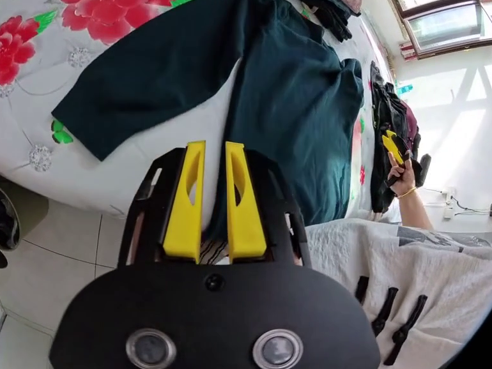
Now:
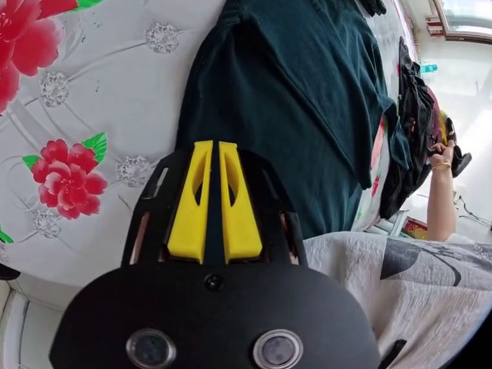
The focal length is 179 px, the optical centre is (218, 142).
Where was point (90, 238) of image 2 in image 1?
[157, 141]
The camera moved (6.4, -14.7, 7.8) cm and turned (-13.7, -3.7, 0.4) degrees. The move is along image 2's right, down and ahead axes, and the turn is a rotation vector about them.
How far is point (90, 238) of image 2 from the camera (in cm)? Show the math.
In image 1: (157, 141)
Lens distortion: too large to triangulate
Estimated depth ≈ 13.4 cm
